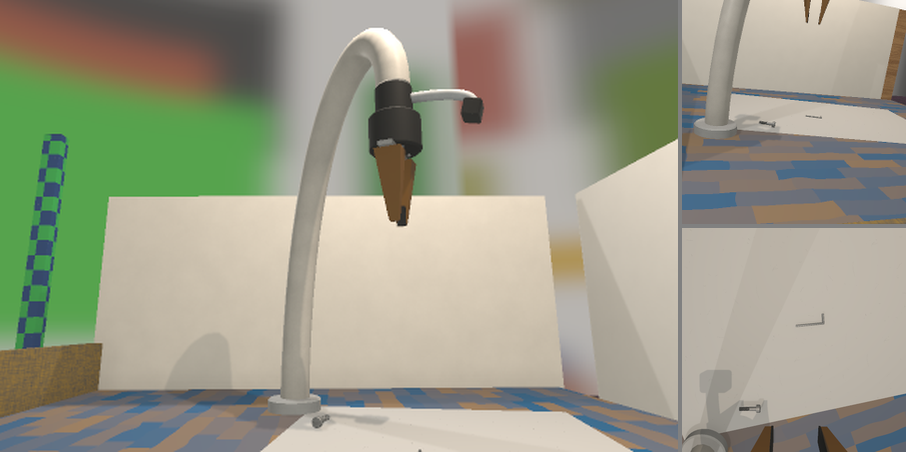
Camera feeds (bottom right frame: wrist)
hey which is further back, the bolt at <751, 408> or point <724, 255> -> Farther: the bolt at <751, 408>
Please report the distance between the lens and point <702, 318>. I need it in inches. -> Somewhere near 15.5 in.
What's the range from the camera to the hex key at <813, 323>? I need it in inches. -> Roughly 15.8 in from the viewpoint.
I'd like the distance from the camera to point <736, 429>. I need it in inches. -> Depth: 17.8 in.
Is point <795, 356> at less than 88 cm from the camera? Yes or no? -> yes
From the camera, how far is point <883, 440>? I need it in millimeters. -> I'd estimate 475 mm.
